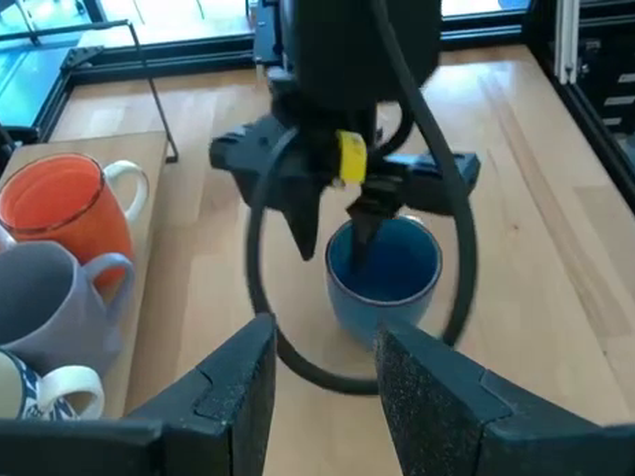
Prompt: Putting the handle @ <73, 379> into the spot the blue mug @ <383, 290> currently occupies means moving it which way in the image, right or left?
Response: right

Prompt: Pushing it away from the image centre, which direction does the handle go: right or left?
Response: left

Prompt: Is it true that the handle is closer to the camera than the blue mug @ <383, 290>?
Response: yes

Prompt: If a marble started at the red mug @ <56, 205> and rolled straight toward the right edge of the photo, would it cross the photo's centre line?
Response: yes

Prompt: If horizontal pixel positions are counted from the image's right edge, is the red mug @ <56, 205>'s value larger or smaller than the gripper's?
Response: larger

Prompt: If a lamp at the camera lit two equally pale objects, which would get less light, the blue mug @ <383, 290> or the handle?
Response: the blue mug

